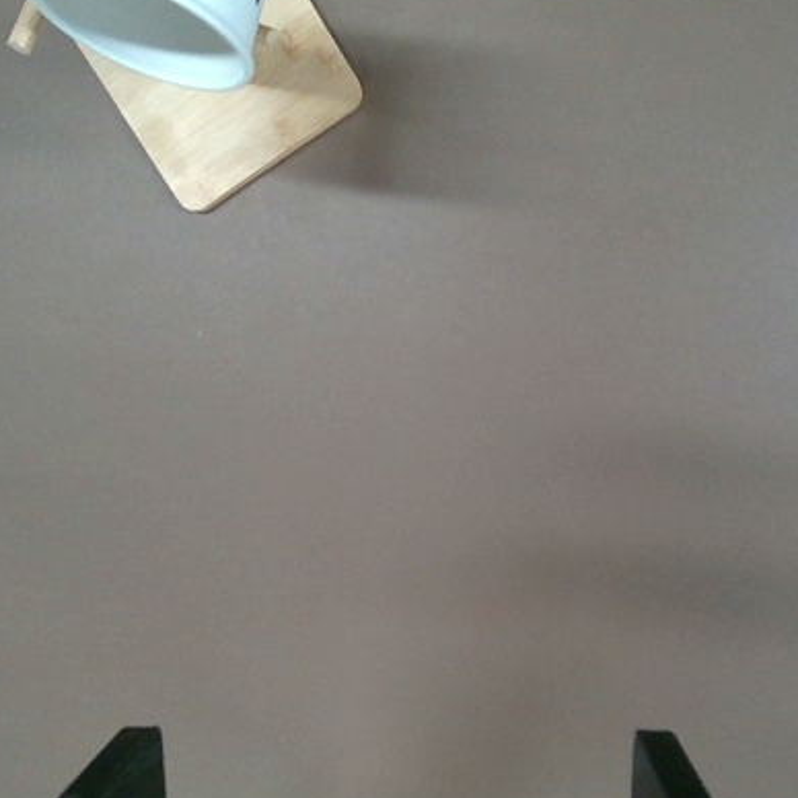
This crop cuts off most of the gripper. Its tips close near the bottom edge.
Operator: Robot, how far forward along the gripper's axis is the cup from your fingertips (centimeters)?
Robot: 23.5 centimeters
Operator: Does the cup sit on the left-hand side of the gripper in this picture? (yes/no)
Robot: yes
